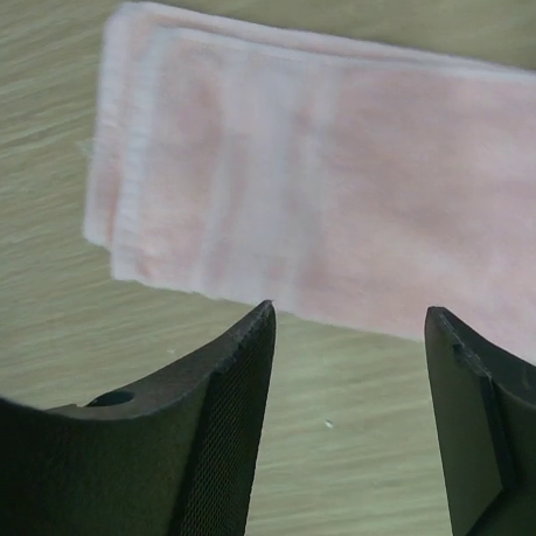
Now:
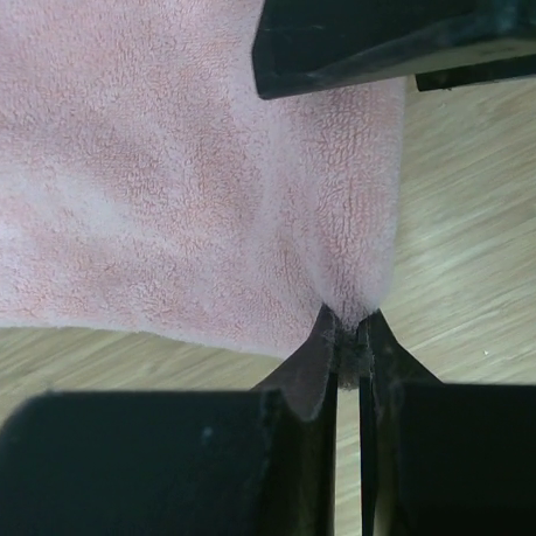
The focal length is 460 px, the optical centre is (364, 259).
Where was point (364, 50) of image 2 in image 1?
moved
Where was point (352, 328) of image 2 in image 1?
on the gripper
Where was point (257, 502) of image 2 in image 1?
on the gripper
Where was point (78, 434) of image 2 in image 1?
on the gripper
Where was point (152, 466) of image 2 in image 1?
on the gripper
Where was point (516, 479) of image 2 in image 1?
on the gripper
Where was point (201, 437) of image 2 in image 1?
on the gripper
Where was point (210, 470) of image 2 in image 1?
on the gripper
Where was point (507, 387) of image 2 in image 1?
on the gripper
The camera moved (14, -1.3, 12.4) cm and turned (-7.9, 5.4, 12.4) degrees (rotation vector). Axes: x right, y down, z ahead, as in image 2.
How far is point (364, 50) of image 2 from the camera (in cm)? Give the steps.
Match in image 1: it moved, so can't triangulate
Depth ≈ 8.1 cm
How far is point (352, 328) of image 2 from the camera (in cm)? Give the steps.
Match in image 1: it moves with the camera, so can't triangulate
Depth ≈ 12.5 cm
